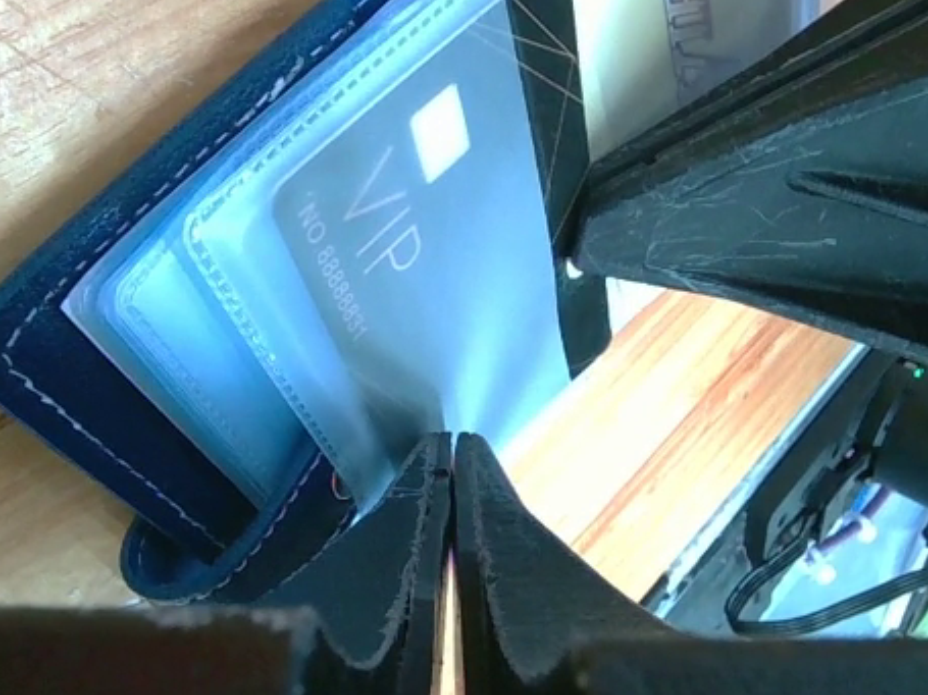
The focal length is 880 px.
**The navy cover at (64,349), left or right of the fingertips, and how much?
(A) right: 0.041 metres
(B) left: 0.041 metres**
(B)

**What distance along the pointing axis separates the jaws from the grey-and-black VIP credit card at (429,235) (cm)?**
1.0 centimetres.

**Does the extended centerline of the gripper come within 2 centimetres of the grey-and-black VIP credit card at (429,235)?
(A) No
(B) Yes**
(A)

